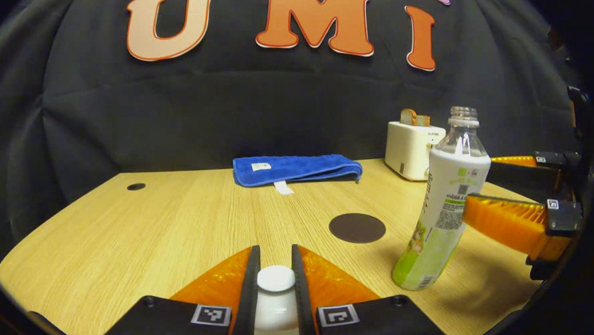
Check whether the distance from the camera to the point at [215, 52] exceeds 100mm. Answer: Yes.
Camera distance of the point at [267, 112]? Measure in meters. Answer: 0.313m.
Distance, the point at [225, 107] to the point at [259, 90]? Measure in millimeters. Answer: 57mm.
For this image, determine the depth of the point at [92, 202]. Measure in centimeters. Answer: 18.7cm.
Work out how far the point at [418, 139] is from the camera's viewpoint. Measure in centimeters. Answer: 29.2cm.
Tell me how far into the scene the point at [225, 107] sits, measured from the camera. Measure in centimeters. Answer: 28.8cm.
